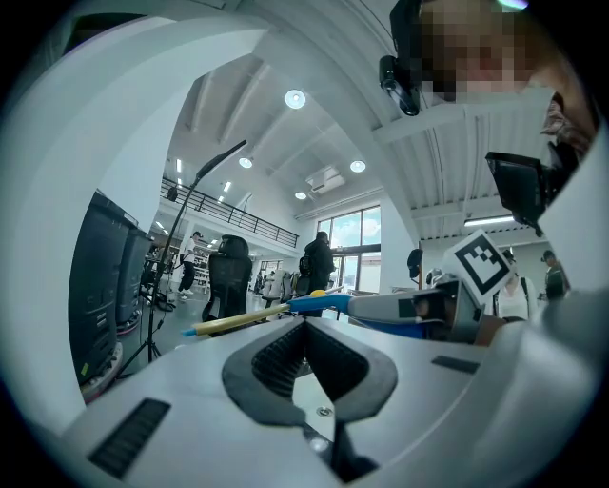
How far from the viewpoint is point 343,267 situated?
5.893 meters

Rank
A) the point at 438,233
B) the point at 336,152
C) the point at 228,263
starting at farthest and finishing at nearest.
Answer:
the point at 336,152, the point at 438,233, the point at 228,263

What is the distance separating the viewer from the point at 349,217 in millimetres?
6248

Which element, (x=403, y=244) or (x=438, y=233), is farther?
(x=403, y=244)

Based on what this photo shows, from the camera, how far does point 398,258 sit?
13.486ft

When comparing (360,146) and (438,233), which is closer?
(360,146)

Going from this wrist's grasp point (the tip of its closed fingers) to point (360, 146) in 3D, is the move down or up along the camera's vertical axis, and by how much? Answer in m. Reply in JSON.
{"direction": "up", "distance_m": 1.123}

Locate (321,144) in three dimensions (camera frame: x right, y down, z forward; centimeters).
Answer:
(60.7, -362.5, 456.4)

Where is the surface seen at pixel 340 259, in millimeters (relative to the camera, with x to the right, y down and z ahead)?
(1548, 652, 6080)

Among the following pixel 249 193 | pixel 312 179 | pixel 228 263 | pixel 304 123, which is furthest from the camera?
pixel 249 193

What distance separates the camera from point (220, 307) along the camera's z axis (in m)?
0.991

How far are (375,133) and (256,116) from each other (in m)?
5.295

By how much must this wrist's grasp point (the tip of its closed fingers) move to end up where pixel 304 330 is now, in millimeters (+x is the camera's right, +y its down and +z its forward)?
(-7, 11, -10)

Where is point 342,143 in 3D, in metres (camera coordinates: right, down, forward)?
(1.305, -3.503, 4.290)

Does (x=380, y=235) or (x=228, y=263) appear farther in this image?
(x=380, y=235)

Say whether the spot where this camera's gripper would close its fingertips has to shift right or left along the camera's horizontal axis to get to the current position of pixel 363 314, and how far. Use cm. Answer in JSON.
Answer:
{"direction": "right", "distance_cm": 6.1}

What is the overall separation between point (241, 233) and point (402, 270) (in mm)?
6129

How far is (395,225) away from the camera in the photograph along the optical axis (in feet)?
14.563

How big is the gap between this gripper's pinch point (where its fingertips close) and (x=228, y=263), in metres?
1.108

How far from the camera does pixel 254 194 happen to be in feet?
21.221

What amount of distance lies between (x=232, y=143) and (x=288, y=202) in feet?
12.932

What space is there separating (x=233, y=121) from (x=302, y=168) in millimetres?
3440

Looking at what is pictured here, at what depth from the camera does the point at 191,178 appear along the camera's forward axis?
18.057 ft

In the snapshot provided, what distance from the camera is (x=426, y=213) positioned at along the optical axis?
2.318m

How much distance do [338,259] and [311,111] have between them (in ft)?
18.464

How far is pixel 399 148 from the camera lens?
56.09 inches

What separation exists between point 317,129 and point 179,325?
20.034ft
